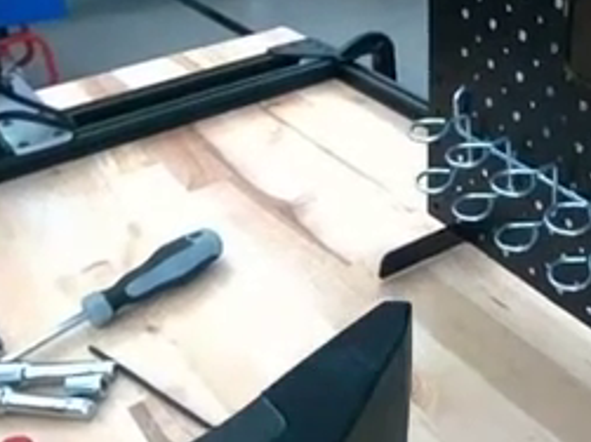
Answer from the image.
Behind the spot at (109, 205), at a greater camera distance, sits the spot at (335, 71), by 178 millimetres.
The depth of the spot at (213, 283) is 570 millimetres.
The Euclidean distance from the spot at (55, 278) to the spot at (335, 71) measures 394 millimetres.
